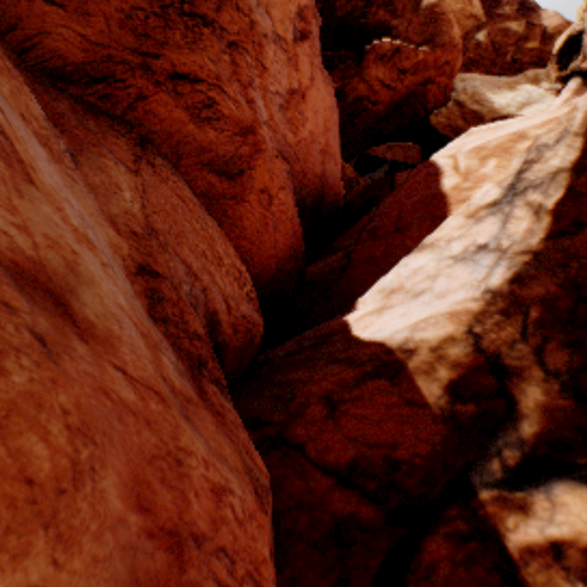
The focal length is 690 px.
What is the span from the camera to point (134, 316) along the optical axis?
7558 millimetres

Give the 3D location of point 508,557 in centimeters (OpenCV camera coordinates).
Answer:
(278, 332, 1005)

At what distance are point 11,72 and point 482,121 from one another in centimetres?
3824

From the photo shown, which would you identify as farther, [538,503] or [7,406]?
[538,503]

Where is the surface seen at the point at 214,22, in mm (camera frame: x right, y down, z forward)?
(-2063, -7057, 16878)

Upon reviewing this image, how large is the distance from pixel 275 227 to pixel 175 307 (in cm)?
673

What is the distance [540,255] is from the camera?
11.7 metres

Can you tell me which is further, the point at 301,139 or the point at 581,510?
the point at 301,139

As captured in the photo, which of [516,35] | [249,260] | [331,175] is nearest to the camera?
[249,260]

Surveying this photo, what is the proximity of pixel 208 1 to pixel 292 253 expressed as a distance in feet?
23.6

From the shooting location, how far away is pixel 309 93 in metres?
21.4

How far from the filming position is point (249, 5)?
1931cm

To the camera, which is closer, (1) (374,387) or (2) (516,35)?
(1) (374,387)

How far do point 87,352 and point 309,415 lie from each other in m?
5.17

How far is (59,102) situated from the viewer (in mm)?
11333

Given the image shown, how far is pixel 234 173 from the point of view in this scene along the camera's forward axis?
47.9 ft

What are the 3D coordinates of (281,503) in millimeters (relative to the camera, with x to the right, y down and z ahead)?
(-197, 2696, 9954)

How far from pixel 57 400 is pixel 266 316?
1236cm

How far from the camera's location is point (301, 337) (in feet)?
44.5

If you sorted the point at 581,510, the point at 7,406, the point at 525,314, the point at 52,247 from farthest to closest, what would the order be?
the point at 525,314
the point at 581,510
the point at 52,247
the point at 7,406

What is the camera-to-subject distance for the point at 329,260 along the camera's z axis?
1898 centimetres

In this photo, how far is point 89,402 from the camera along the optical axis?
18.3 feet

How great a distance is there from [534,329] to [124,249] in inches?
261
